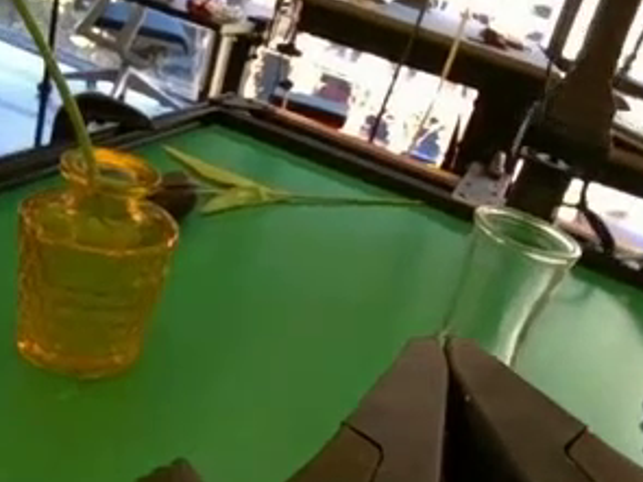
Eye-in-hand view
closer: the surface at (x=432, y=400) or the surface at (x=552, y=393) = surface at (x=432, y=400)
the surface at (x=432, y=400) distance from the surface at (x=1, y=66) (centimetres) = 400.6
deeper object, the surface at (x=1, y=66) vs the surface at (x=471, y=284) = surface at (x=1, y=66)
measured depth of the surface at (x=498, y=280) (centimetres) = 31.3
